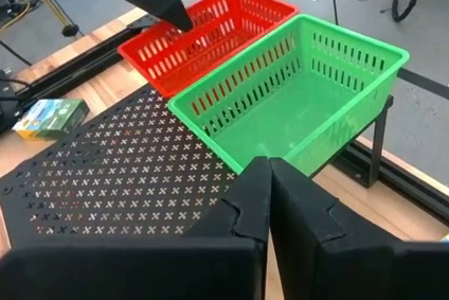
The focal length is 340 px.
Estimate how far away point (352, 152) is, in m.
0.411
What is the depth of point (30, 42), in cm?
276.4
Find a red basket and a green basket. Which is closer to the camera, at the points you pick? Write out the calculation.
Red basket: at (174, 55), depth ≈ 38.6 cm
Green basket: at (289, 99), depth ≈ 32.3 cm
Compare the depths: 32.3 < 38.6
Closer: green basket
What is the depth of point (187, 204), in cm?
26.7
